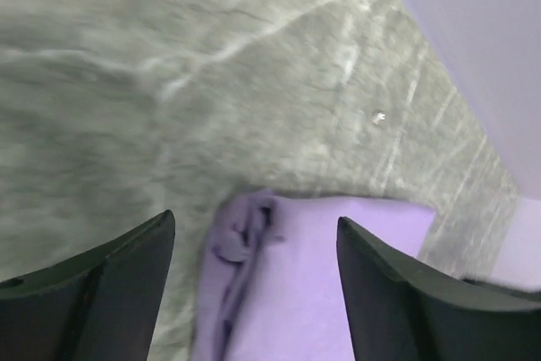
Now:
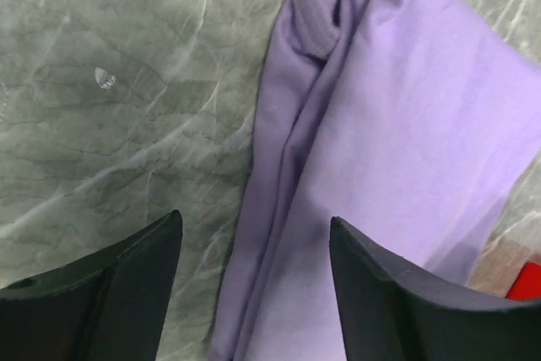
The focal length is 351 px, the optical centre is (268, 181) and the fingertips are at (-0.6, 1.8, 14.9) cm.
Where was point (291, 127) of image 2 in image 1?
[221, 307]
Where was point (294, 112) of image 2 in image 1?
[222, 296]
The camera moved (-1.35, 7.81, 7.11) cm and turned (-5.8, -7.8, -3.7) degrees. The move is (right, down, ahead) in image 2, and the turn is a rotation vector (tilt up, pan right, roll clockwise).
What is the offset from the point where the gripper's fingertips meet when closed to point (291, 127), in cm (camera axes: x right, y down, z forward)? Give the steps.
In image 1: (221, 307)
Lens distortion: small
Without the rotation = (221, 307) rotated by (5.8, 7.8, 3.7) degrees = (263, 265)
Disparity in y = 265 − 127 = 138 px
Pixels from centre = 265 − 181 = 84 px
Depth = (focal length × move down − pixels from centre × move ahead) / disparity = (351 × 7.81 − 84 × 7.11) / 138 = (2741.31 − 597.24) / 138 = 2144.07 / 138 = 15.5 cm
Right of the camera = (x − centre x) × depth / focal length = (291 − 268) × 15.5 / 351 = 1.0 cm
Down from the camera = (y − centre y) × depth / focal length = (127 − 181) × 15.5 / 351 = -2.4 cm
Offset = (right, down, depth) − fingertips = (1.0, -2.4, 15.5) − (-0.6, 1.8, 14.9) = (1.6, -4.2, 0.6) cm
Would the fingertips close on that exact spot? no
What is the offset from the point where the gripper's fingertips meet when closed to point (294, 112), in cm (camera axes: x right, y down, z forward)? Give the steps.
In image 1: (222, 296)
Lens distortion: small
Without the rotation = (222, 296) rotated by (5.8, 7.8, 3.7) degrees = (265, 255)
Disparity in y = 255 − 112 = 143 px
Pixels from centre = 255 − 181 = 74 px
Depth = (focal length × move down − pixels from centre × move ahead) / disparity = (351 × 7.81 − 74 × 7.11) / 143 = (2741.31 − 526.14) / 143 = 2215.17 / 143 = 15.5 cm
Right of the camera = (x − centre x) × depth / focal length = (294 − 268) × 15.5 / 351 = 1.1 cm
Down from the camera = (y − centre y) × depth / focal length = (112 − 181) × 15.5 / 351 = -3.0 cm
Offset = (right, down, depth) − fingertips = (1.1, -3.0, 15.5) − (-0.6, 1.8, 14.9) = (1.7, -4.8, 0.6) cm
Would the fingertips close on that exact spot? no
